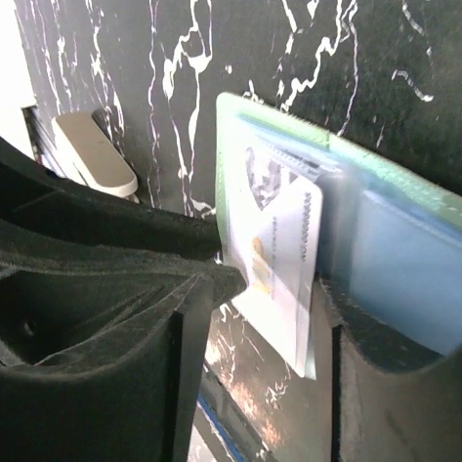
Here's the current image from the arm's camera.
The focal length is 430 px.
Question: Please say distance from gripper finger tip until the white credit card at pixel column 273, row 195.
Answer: Around 3.1 centimeters

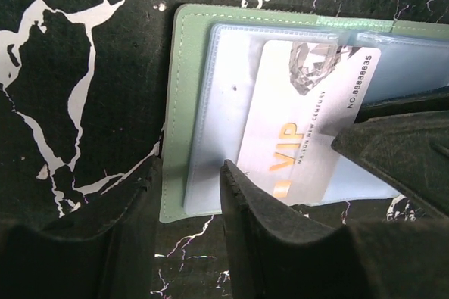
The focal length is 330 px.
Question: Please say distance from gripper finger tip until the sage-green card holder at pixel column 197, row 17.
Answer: Around 6.5 centimeters

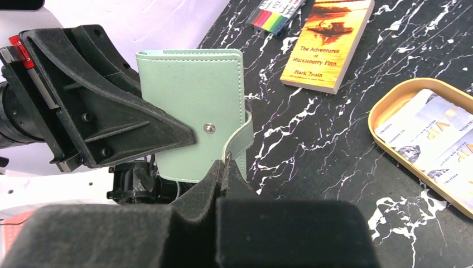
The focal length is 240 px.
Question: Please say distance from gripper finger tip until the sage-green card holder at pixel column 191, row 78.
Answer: Around 6.1 centimeters

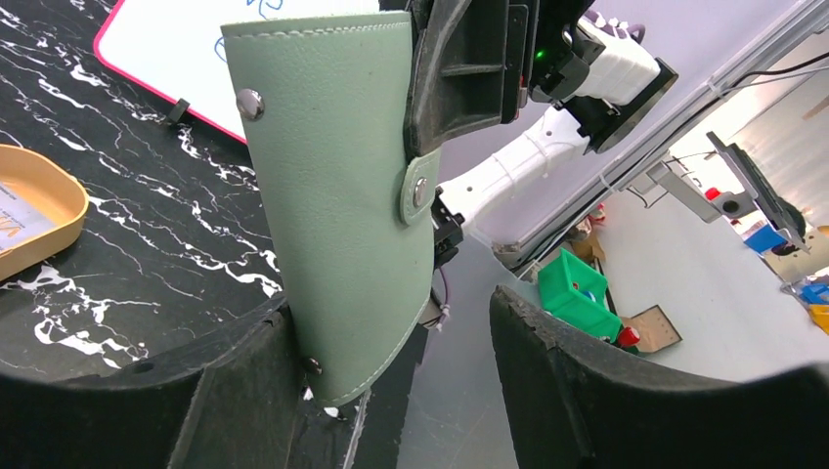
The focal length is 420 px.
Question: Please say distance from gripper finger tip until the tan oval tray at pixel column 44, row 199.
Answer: Around 41.2 centimeters

